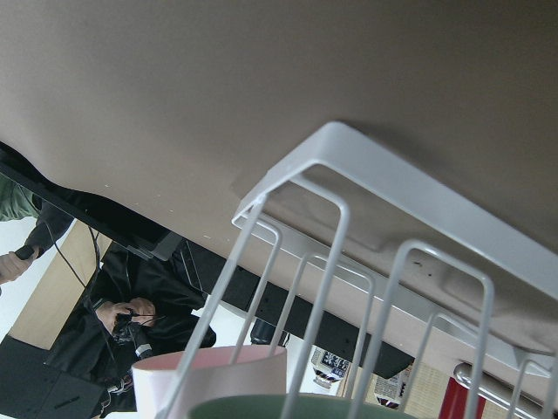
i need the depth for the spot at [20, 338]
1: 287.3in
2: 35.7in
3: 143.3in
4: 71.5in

2

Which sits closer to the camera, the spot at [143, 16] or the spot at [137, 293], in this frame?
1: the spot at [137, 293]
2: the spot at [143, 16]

2

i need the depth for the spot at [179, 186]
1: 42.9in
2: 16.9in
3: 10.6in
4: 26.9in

3

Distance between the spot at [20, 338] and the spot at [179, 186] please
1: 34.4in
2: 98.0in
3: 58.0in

1

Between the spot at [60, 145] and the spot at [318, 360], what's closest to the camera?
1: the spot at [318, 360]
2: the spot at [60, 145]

2

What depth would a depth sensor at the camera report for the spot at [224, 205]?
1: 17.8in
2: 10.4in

2

